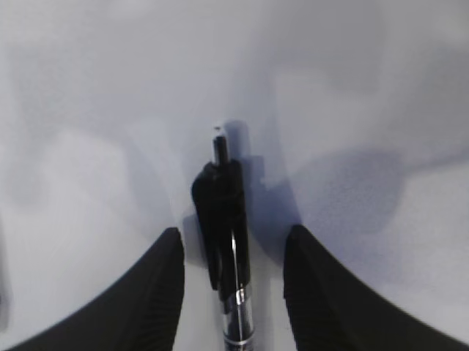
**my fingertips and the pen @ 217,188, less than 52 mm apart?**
yes

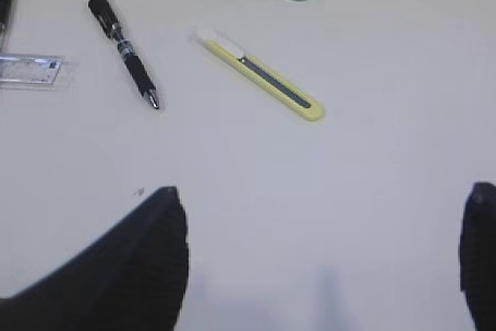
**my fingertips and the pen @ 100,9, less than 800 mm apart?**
yes

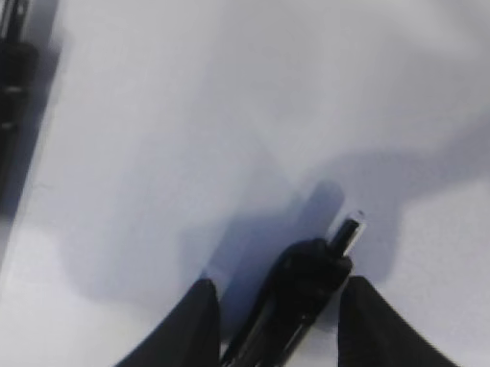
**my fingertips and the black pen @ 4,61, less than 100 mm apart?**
yes

